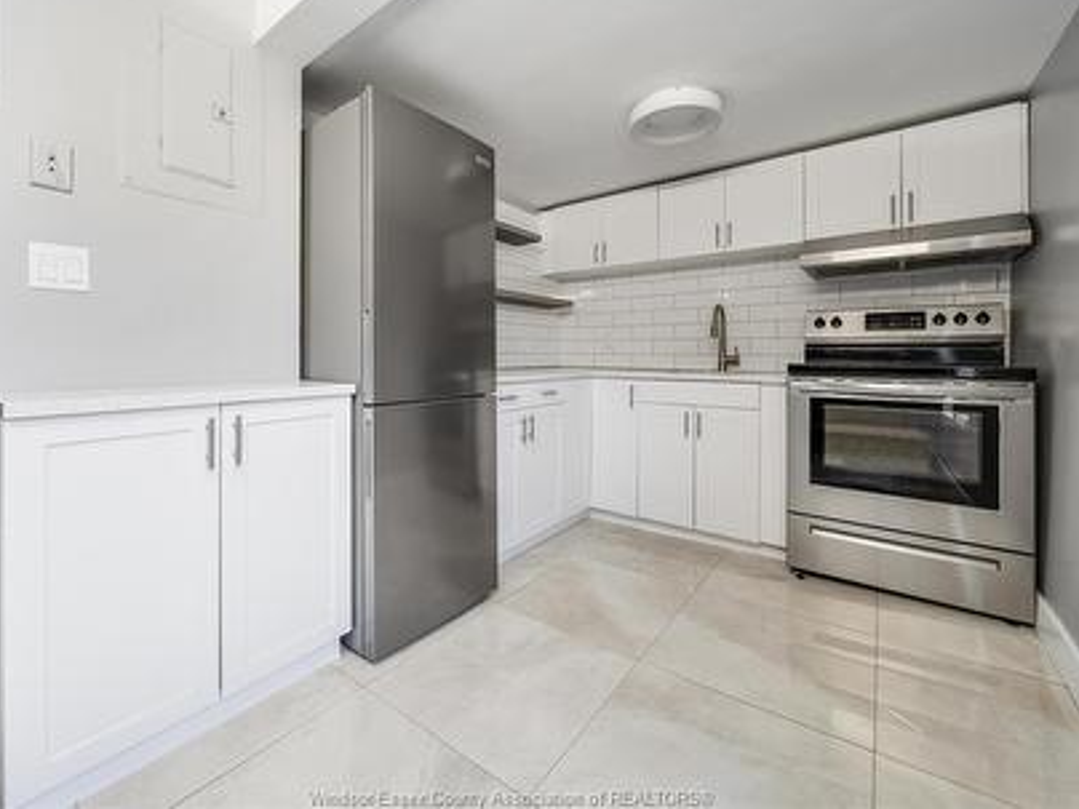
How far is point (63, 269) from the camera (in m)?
1.324
